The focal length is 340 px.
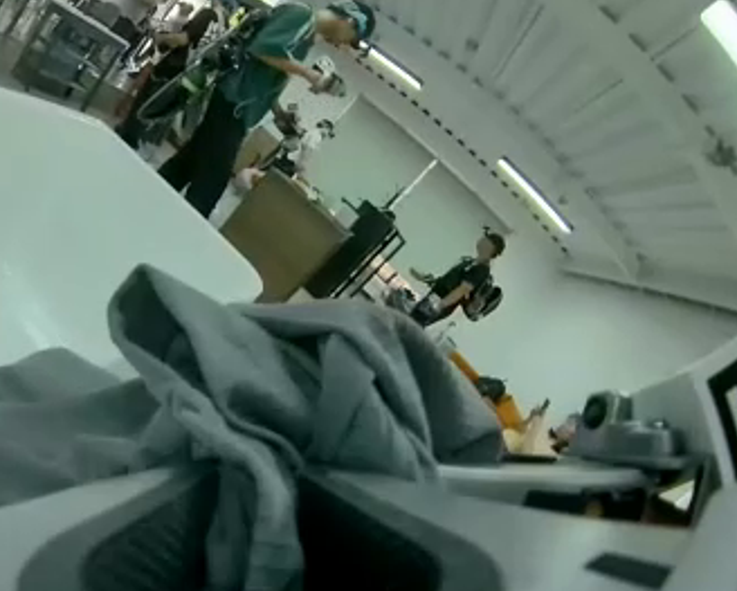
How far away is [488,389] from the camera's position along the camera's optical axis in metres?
3.923

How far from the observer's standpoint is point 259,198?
1433mm

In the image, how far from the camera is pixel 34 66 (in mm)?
1487

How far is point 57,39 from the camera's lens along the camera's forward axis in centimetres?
151.5

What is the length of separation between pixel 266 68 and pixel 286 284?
0.996 m

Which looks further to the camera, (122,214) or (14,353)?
(122,214)

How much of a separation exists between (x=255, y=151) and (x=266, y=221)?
432.5 cm

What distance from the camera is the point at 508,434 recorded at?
93.79 inches

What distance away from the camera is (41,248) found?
0.590 meters

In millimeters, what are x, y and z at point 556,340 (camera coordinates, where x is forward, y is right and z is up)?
(5094, 2824, -647)

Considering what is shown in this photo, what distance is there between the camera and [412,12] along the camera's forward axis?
9.588ft

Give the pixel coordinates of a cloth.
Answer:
(241,446)

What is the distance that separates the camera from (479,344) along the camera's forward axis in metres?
5.271

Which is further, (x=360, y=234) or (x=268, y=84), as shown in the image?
(x=360, y=234)

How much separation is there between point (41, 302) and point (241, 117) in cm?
119.4

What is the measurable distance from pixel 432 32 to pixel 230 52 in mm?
2747

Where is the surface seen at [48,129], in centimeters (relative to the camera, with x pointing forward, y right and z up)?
(50.0, -70.5, 40.7)
